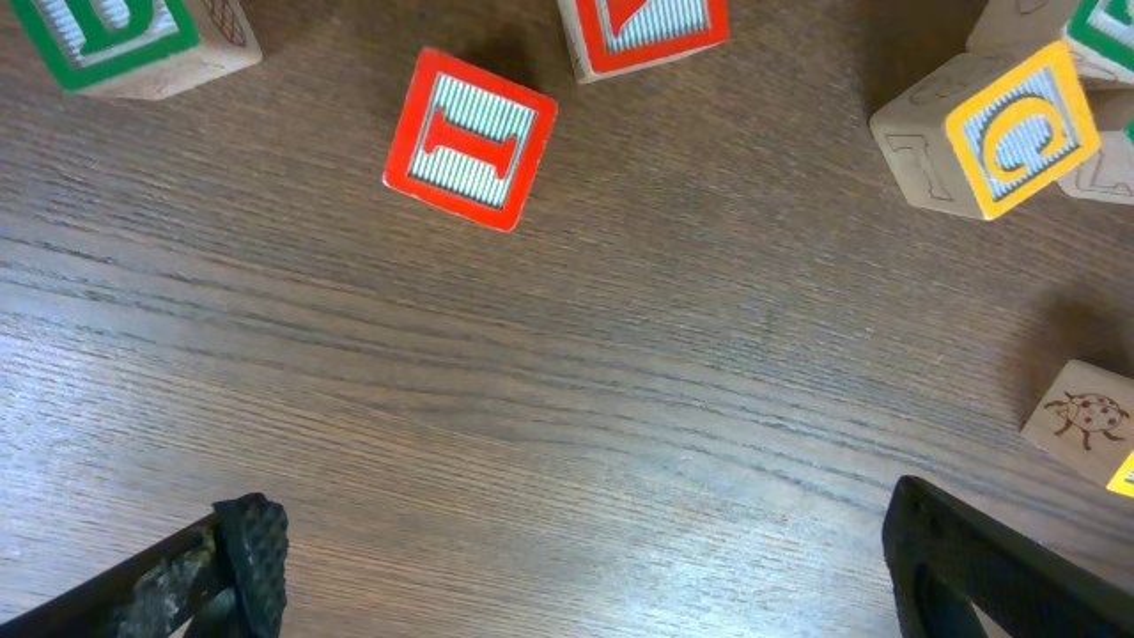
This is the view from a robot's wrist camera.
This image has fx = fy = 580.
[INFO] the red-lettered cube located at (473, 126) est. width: 3.0 cm
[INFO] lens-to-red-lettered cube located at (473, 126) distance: 12.2 cm
